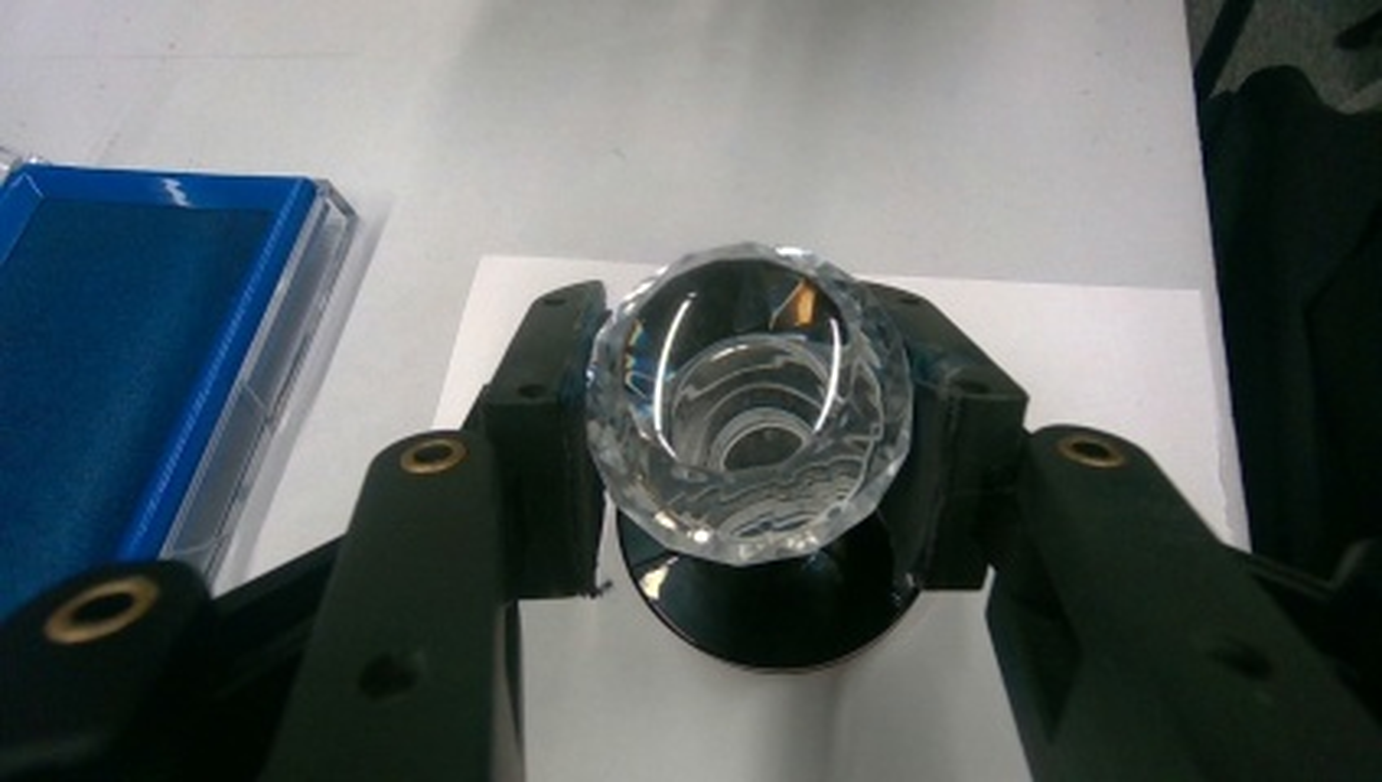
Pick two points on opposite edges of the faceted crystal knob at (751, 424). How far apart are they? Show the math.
Physical size: about 4.3 cm
Opposite edges: (751, 246), (751, 565)
Size in pixels = 565 - 246 = 319 px
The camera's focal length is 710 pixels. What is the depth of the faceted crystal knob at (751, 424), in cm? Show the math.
Depth = focal length * physical size / size in pixels = 710 * 4.3 / 319 = 9.6 cm
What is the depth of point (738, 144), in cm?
16.4
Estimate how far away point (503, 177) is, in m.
0.171
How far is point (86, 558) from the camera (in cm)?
13.2
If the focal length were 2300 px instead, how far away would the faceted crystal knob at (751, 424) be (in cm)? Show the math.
Depth = focal length * physical size / size in pixels = 2300 * 4.3 / 319 = 31.0 cm
